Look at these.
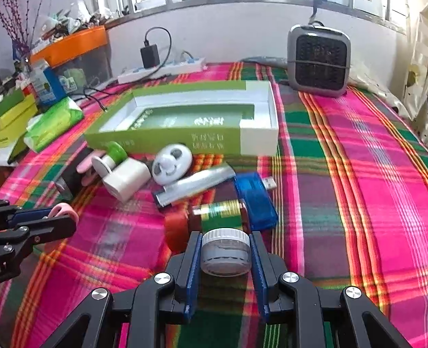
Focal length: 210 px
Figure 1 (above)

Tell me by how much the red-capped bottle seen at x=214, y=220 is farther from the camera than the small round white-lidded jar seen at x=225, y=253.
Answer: 3.0 centimetres
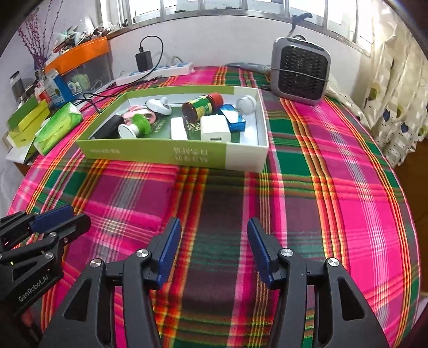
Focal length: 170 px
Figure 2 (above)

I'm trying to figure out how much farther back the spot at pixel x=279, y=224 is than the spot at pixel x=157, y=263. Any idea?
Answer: 5.9 centimetres
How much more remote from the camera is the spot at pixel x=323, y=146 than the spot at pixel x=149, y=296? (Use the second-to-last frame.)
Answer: 15.6 centimetres
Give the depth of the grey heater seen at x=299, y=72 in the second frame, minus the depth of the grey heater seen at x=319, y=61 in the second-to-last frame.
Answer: -7.3 centimetres
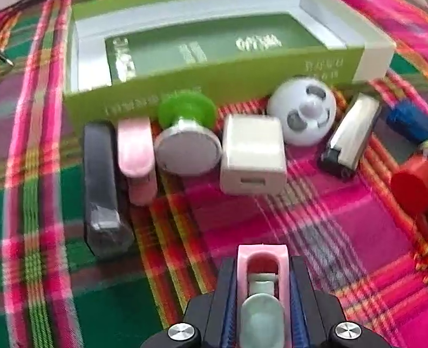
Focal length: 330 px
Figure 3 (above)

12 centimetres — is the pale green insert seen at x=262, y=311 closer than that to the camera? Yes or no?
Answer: Yes
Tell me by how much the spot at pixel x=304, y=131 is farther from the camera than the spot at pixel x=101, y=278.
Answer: 4.4 centimetres
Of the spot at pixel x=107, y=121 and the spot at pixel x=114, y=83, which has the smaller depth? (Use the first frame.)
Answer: The spot at pixel x=107, y=121
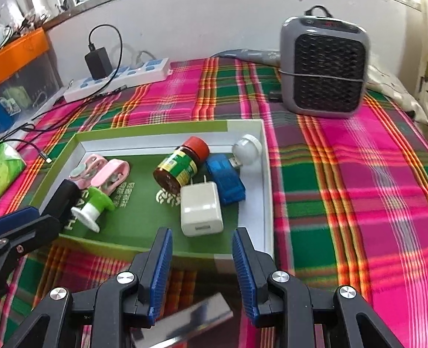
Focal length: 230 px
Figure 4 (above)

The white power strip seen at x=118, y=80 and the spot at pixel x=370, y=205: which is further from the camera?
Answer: The white power strip seen at x=118, y=80
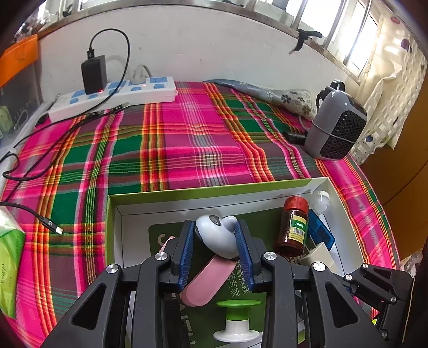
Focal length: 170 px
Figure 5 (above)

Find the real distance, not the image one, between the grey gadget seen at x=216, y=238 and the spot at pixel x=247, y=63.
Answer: 41.9 centimetres
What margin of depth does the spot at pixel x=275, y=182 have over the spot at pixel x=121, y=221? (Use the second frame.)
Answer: 2.2 centimetres
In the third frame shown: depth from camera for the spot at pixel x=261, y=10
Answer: 31.2 centimetres
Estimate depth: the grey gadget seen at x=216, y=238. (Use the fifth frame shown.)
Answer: 10.8 centimetres
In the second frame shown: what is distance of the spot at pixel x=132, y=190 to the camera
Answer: 15.5 centimetres
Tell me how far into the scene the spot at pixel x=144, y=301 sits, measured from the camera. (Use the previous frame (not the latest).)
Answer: 6.9 centimetres
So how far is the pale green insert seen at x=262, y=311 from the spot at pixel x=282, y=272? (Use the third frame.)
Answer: 1.6 centimetres
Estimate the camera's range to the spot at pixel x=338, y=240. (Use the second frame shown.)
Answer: 11.2 centimetres
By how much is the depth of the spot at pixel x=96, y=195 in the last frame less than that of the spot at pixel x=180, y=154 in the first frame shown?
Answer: 6.0 centimetres
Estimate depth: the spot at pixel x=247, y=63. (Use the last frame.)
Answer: 33.5 centimetres
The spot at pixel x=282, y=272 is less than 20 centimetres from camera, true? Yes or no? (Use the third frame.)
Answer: Yes
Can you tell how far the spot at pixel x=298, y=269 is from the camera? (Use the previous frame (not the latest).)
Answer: 15.6 centimetres
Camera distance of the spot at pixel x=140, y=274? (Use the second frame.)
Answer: 6.0 centimetres
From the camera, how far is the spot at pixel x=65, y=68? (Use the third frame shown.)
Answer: 18.7 centimetres
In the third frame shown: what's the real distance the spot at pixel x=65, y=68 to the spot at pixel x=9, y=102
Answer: 8.1 centimetres
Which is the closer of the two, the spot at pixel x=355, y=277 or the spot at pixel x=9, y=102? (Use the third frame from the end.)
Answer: The spot at pixel x=355, y=277
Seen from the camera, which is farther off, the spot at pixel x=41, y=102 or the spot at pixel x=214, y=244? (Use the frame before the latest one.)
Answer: The spot at pixel x=41, y=102
